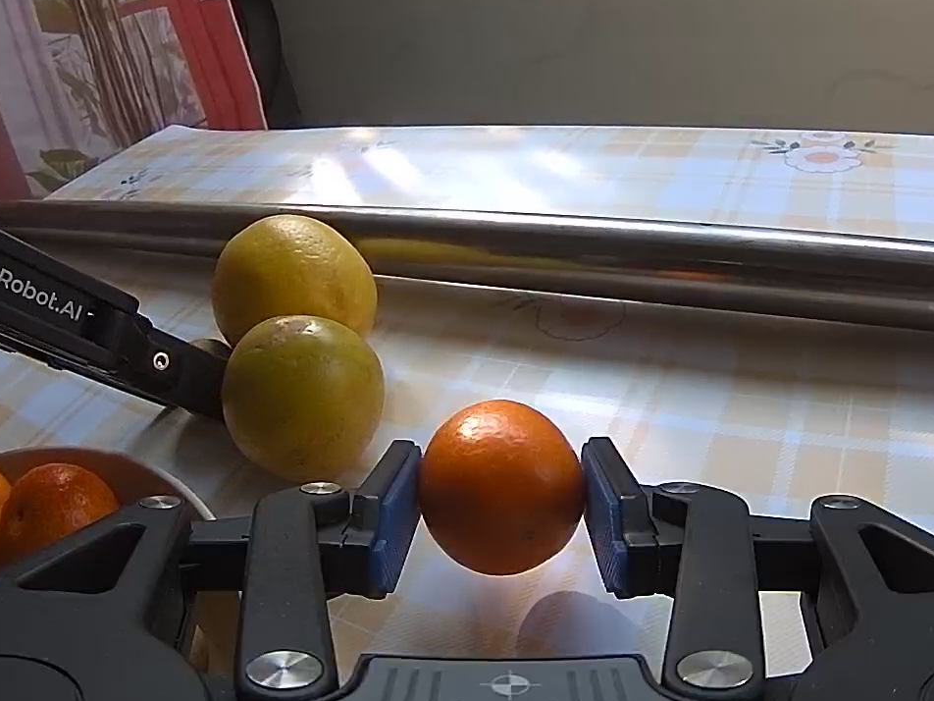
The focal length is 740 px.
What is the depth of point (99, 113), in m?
0.877
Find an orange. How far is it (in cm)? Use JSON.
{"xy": [498, 472], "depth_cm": 12.6}
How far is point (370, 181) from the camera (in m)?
0.410
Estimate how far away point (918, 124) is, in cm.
117.0
